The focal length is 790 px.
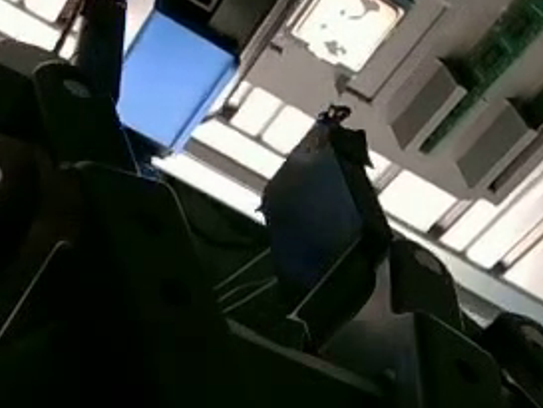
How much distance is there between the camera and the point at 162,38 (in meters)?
0.156

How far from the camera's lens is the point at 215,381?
0.241 ft

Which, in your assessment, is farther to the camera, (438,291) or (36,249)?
(438,291)

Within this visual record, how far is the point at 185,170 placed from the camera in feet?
1.176

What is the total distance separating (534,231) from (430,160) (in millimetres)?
72

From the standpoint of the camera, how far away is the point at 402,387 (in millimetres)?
94

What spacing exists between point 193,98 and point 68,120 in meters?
0.064

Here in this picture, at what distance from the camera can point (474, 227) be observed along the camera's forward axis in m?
0.389

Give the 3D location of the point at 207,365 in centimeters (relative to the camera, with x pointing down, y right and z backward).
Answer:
(1.5, -0.6, -7.4)

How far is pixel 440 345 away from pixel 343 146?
58 mm

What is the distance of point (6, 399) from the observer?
6.9 cm

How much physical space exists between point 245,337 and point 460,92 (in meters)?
0.245

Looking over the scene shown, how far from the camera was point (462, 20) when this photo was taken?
1.061 ft

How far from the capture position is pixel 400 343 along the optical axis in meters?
0.101

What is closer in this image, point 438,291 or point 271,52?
point 438,291

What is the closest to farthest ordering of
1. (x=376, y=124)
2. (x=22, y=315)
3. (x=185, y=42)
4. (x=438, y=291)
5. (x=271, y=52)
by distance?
1. (x=22, y=315)
2. (x=438, y=291)
3. (x=185, y=42)
4. (x=271, y=52)
5. (x=376, y=124)

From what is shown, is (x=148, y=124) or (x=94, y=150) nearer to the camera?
(x=94, y=150)

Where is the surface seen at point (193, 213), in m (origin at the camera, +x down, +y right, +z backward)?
(0.017, -0.135, -1.361)

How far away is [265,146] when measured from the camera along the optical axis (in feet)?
1.170

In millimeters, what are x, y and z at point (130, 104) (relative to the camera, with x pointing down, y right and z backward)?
(-21, -30, -164)

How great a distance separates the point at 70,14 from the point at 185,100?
0.168 metres

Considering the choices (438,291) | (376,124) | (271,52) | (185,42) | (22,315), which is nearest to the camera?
(22,315)

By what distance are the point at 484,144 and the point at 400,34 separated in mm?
64
